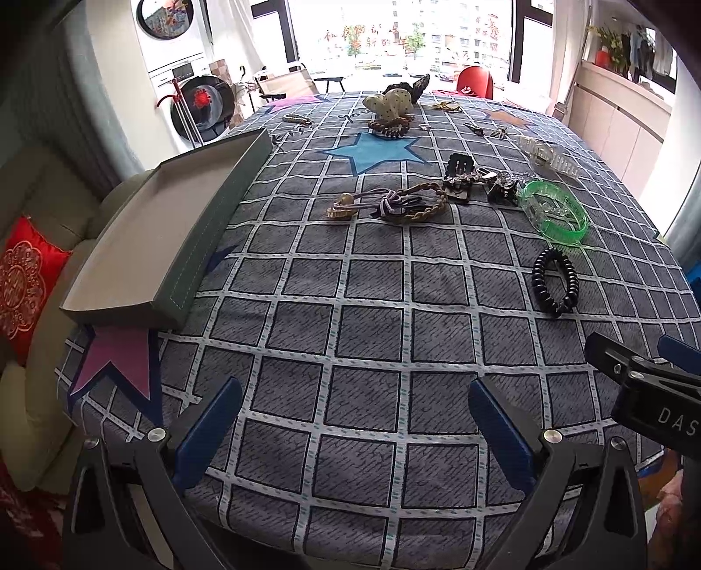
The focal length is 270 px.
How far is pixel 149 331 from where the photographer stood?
17.1 centimetres

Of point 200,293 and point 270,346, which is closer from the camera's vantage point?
point 270,346

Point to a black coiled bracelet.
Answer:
(556, 281)

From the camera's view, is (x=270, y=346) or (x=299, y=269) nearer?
(x=270, y=346)

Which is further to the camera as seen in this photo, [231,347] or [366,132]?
[366,132]

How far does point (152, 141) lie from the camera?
766mm

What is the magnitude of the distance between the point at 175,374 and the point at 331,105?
552mm

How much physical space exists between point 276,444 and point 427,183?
233 mm

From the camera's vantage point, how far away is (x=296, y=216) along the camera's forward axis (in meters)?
0.228

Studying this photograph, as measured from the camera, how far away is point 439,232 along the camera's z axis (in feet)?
0.655

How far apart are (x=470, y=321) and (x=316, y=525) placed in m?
0.143

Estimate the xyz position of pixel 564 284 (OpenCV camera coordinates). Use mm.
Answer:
(162, -12, 161)

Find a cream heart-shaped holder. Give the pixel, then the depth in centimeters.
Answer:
(388, 108), 33.1 centimeters

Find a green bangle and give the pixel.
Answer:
(554, 212)

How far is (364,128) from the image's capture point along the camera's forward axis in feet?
1.131

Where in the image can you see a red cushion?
(26, 281)

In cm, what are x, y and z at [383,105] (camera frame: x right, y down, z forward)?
(4.5, -29.3, 33.1)

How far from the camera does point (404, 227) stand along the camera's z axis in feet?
0.680

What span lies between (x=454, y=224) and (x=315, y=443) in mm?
186

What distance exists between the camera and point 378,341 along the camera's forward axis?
6.03 inches

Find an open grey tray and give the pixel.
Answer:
(144, 228)

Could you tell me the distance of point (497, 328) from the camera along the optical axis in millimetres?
149
